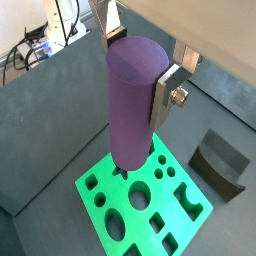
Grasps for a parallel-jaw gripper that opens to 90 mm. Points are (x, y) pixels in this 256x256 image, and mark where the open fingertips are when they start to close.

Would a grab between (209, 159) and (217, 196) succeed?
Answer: Yes

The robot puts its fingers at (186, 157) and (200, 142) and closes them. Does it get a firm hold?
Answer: No

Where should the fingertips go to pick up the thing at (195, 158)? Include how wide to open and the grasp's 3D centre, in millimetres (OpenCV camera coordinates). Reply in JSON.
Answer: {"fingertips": [[200, 178], [215, 163]], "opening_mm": 60, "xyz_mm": [220, 84, 412]}

